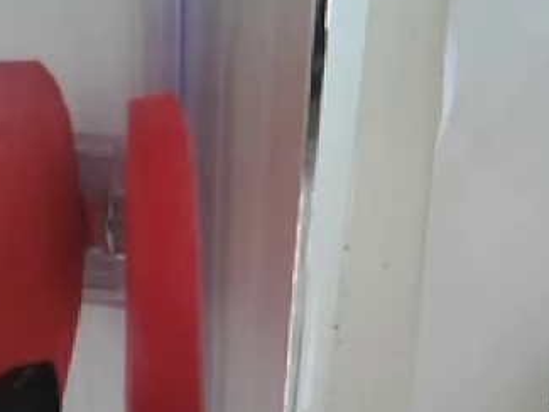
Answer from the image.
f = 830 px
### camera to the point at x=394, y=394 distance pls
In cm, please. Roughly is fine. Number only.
20

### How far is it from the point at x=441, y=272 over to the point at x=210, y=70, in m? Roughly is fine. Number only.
0.07

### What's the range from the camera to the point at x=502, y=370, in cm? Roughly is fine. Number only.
19

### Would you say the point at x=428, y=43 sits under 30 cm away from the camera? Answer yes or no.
yes

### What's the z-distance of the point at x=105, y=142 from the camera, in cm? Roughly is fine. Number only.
17

